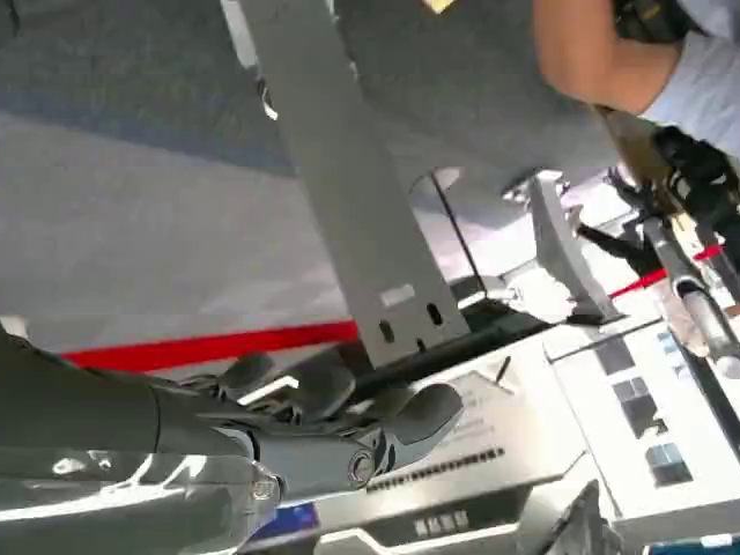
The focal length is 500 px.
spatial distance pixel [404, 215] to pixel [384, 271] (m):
0.129
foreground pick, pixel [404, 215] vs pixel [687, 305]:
pixel [404, 215]
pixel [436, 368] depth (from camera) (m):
0.930
